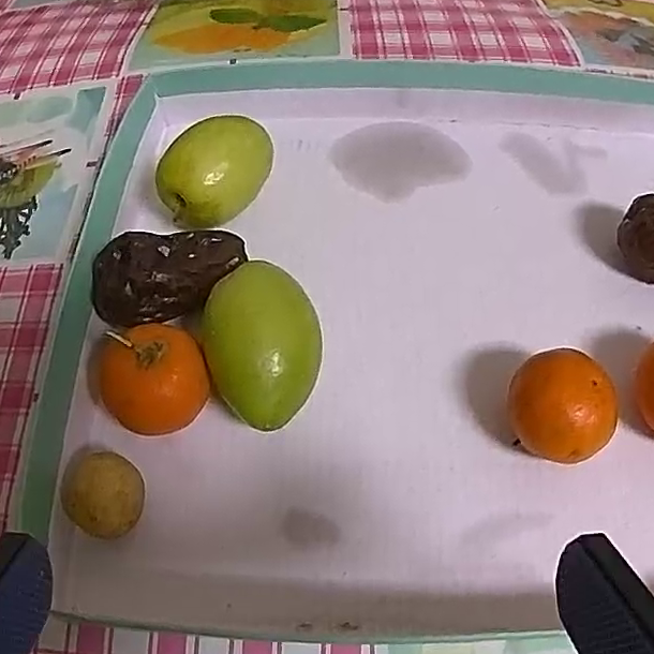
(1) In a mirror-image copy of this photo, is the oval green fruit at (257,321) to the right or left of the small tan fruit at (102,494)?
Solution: left
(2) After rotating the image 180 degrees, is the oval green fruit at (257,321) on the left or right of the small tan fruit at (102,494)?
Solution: left
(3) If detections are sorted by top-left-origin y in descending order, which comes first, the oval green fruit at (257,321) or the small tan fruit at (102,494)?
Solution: the small tan fruit
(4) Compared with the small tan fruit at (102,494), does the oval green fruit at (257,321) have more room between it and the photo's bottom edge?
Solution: yes
